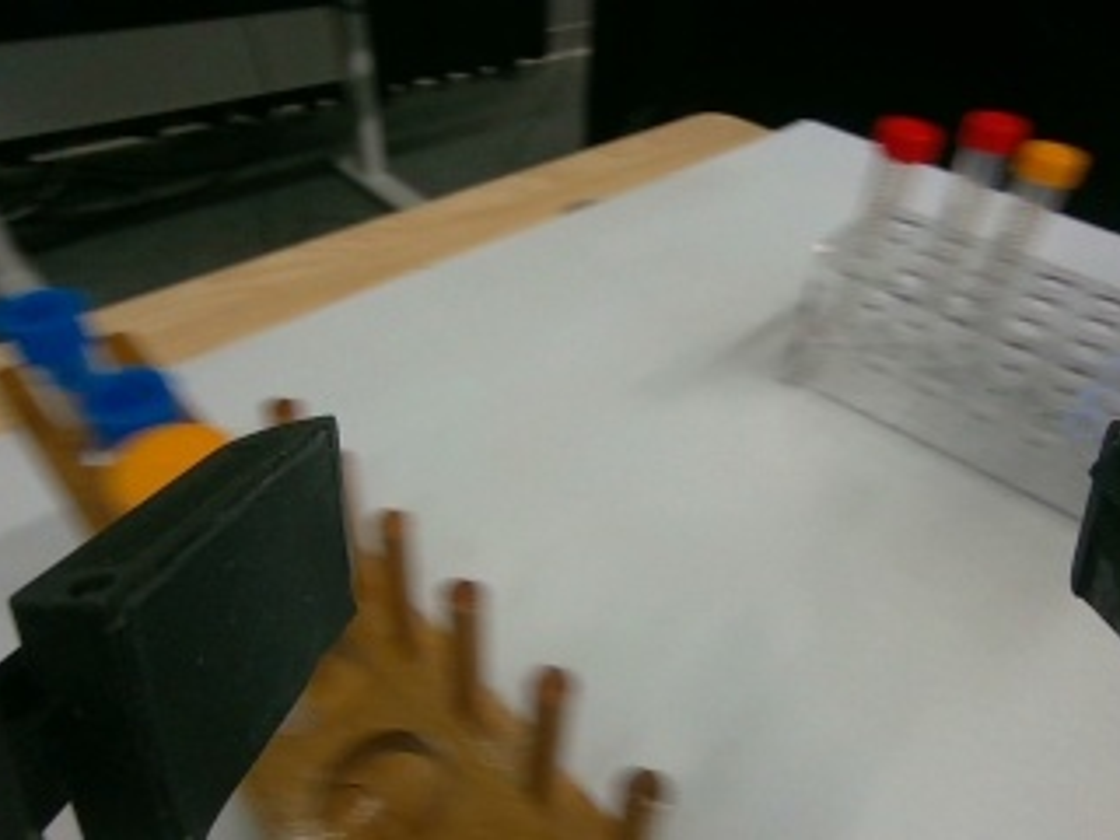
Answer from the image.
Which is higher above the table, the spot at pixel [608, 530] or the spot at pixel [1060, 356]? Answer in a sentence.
It's the spot at pixel [1060, 356].
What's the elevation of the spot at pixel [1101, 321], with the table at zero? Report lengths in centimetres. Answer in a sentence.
It's 6.6cm up.
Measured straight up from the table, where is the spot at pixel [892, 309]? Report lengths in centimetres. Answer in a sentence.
Its height is 5.7cm.
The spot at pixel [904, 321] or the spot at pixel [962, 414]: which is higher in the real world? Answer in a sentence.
It's the spot at pixel [904, 321].
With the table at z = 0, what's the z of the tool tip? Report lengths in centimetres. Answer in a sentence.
The drop is 14.4cm.
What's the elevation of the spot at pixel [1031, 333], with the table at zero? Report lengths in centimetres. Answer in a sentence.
Its height is 6.6cm.
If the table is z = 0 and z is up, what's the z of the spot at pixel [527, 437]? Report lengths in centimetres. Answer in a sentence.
It's 0.0cm up.
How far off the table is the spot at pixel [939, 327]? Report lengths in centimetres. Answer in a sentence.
Its height is 5.8cm.
